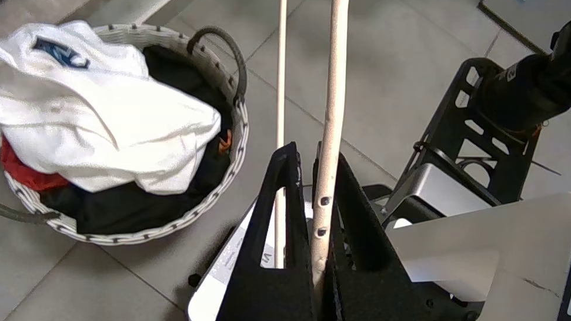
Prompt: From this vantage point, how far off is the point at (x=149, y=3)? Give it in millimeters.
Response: 924 mm

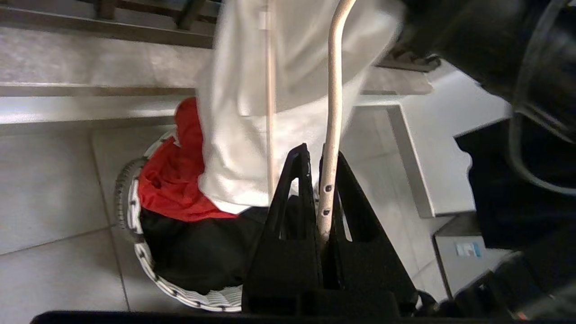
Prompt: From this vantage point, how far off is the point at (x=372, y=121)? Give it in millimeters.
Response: 1394 mm

